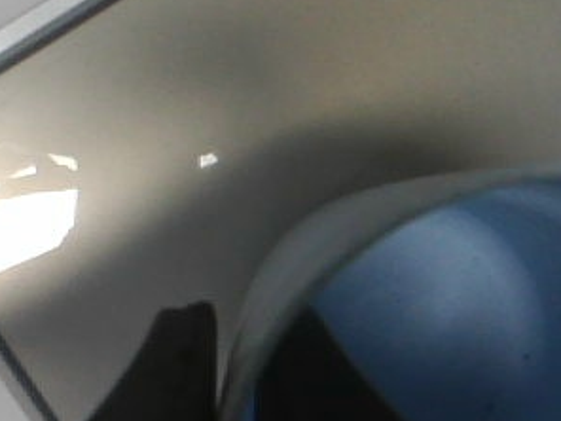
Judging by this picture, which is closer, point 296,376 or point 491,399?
point 296,376

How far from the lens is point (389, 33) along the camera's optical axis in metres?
0.167

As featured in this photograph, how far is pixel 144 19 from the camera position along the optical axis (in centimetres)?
16.3

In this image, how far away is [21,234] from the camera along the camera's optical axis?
162 mm

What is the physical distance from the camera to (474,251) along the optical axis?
0.188 m

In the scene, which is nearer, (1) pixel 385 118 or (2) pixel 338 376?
(2) pixel 338 376

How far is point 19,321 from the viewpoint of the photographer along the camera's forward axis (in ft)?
0.536

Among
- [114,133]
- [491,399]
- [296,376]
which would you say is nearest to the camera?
[296,376]

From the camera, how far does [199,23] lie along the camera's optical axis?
0.535ft

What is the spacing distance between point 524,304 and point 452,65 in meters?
0.051

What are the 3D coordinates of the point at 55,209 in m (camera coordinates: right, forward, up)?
(-0.039, 0.162, 0.000)

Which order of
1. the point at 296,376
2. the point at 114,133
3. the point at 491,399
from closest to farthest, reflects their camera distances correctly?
the point at 296,376 → the point at 114,133 → the point at 491,399

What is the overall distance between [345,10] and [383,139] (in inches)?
0.95

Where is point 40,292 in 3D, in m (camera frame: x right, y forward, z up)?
(-0.042, 0.163, -0.014)

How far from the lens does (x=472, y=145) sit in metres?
0.171

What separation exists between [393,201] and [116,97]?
53 millimetres

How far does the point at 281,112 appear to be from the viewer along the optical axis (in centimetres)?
16.5

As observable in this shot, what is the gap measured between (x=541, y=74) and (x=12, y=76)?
9.5 cm

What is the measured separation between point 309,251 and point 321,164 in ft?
0.053

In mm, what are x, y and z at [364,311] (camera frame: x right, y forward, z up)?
(17, 190, -20)

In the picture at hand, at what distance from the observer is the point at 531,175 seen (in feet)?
0.564

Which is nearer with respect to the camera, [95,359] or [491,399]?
[95,359]

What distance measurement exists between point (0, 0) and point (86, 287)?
0.068 metres
